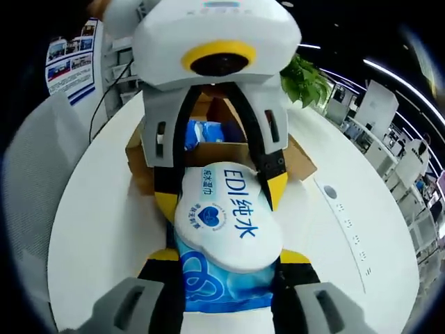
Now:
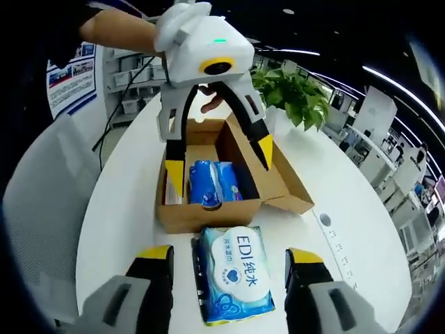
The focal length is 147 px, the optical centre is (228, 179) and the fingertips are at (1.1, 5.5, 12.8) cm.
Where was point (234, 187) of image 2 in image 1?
[220, 140]
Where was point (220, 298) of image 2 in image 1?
[184, 259]
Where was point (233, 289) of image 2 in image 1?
[208, 240]
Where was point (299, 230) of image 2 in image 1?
[300, 198]
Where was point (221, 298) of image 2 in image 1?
[185, 261]
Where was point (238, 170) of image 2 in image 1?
[226, 128]
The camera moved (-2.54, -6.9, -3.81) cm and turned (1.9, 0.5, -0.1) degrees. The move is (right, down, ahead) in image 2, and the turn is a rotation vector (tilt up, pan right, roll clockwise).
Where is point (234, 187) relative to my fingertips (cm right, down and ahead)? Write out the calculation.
Match in image 1: (220, 140)
Lens distortion: small
Corrected for the turn = (220, 140) rotated by (-1.9, -0.5, 0.1) degrees = (219, 145)
Shift in y = 145 − 187 = -42 px
Pixels from centre = 145 − 179 = -34 px
Depth = (focal length × move down − pixels from centre × move ahead) ÷ shift = (147 × (-6.9) − (-34) × (-3.81)) ÷ (-42) = (-1014.3 − 129.54) ÷ (-42) = -1143.84 ÷ (-42) = 27.2 cm
Right of the camera = (x − centre x) × depth ÷ focal length = (234 − 228) × 27.2 ÷ 147 = 1.1 cm
Down from the camera = (y − centre y) × depth ÷ focal length = (187 − 179) × 27.2 ÷ 147 = 1.5 cm
Offset = (right, down, depth) − fingertips = (1.1, 1.5, 27.2) − (1.1, 5.5, 12.8) = (0.0, -4.0, 14.4) cm
Between the fingers? no
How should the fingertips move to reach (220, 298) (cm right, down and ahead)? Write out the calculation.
Match in image 1: (184, 259)
Lens distortion: too large to triangulate
Estimated depth ≈ 13.4 cm
Right of the camera ≈ -1.0 cm
Down from the camera ≈ 14.2 cm
Offset = (right, down, depth) − fingertips = (-1.0, 14.2, 13.4) − (1.1, 5.5, 12.8) = (-2.1, 8.7, 0.6) cm
Between the fingers? no
